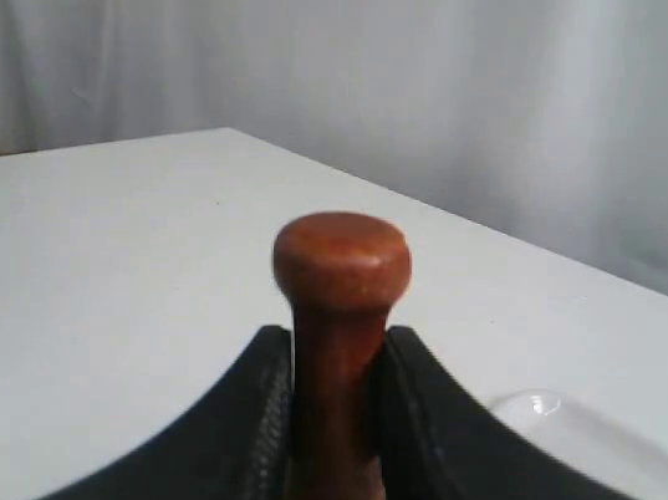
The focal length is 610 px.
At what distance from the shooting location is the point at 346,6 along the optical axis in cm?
78.5

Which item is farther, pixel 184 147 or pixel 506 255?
pixel 184 147

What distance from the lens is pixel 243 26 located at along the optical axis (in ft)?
3.00

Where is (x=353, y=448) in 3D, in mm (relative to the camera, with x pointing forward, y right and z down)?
(81, 3, 26)

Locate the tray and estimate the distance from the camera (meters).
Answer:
[539,406], 0.400 meters

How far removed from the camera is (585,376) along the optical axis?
435mm

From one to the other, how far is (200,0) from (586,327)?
76.1 centimetres

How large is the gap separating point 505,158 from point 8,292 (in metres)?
0.53

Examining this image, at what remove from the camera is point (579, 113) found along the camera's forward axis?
64.6 centimetres

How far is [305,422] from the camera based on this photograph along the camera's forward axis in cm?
8.1

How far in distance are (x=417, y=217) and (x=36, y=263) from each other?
1.294 ft

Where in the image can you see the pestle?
(341,263)

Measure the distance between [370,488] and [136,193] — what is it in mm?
717

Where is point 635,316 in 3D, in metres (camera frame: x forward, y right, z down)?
(0.515, 0.248, 0.055)

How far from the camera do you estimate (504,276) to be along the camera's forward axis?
57.1 centimetres

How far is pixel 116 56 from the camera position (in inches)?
45.40

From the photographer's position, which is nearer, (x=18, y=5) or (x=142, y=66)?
(x=142, y=66)

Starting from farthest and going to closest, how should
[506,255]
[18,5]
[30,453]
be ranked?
[18,5]
[506,255]
[30,453]

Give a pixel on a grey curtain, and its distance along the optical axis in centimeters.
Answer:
[428, 70], 74.0 centimeters

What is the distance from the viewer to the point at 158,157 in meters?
0.87
